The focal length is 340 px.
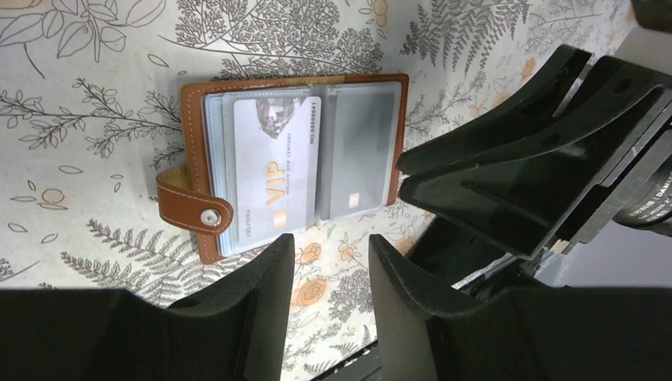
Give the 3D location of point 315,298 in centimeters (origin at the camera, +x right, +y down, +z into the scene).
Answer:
(-1.9, 8.8, 28.7)

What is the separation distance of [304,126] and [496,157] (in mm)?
105

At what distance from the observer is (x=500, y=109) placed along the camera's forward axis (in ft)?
0.686

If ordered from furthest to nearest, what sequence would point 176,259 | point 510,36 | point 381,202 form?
point 510,36, point 381,202, point 176,259

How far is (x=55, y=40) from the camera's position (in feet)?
0.431

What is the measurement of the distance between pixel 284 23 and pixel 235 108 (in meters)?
0.054

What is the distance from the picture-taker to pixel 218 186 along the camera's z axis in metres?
0.180

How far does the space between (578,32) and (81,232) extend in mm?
483

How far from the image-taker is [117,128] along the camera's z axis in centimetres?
15.5

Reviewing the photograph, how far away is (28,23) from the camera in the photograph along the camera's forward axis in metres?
0.126

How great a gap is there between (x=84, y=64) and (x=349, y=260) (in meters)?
0.222

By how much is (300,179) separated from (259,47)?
0.256 ft

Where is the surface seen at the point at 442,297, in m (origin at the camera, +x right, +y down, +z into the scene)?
(0.024, 0.023, 0.077)

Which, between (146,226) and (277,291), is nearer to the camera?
(277,291)

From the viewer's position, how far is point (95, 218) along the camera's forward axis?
0.539 feet

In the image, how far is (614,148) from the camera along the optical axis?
15.0 cm

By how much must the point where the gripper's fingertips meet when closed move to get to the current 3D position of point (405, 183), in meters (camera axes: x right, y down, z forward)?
(0.040, -0.025, 0.043)

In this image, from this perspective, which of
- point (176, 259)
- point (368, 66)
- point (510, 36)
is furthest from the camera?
point (510, 36)

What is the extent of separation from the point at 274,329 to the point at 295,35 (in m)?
0.155

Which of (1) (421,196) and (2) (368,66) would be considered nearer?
(1) (421,196)

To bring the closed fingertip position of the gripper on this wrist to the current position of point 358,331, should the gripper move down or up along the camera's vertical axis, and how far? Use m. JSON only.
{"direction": "down", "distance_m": 0.122}

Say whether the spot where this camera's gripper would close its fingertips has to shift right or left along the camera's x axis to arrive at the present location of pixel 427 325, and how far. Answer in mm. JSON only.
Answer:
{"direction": "right", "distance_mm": 17}

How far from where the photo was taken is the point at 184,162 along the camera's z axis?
17.9 cm

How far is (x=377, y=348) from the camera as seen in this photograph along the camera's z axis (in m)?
0.386

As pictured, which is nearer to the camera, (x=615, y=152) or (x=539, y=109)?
(x=615, y=152)

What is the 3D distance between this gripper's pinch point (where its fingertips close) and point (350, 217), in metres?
0.102

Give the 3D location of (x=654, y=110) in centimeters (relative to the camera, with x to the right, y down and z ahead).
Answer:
(13.2, -3.5, 14.1)
